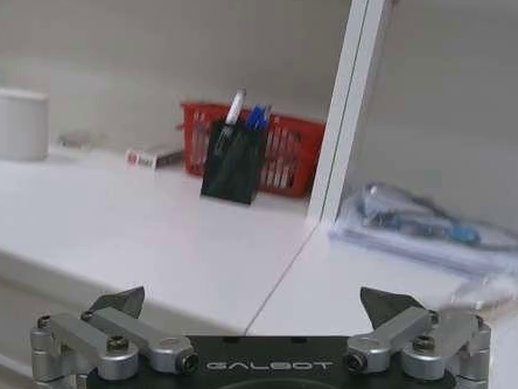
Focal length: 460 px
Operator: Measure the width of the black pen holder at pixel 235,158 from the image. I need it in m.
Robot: 0.08 meters
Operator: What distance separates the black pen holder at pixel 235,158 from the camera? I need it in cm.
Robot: 62 centimeters
